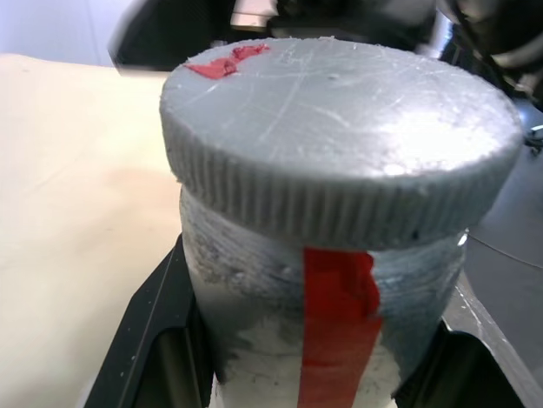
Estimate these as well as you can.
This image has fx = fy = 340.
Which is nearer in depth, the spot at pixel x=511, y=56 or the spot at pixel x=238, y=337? The spot at pixel x=238, y=337.
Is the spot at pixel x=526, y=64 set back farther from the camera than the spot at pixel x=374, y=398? Yes.
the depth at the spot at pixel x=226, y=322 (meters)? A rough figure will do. ~0.06 m.
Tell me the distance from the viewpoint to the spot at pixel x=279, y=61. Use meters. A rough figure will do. ~0.06 m.
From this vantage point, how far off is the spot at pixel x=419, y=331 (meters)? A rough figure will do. ~0.06 m.
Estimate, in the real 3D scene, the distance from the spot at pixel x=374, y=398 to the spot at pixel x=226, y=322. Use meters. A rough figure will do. ~0.03 m.
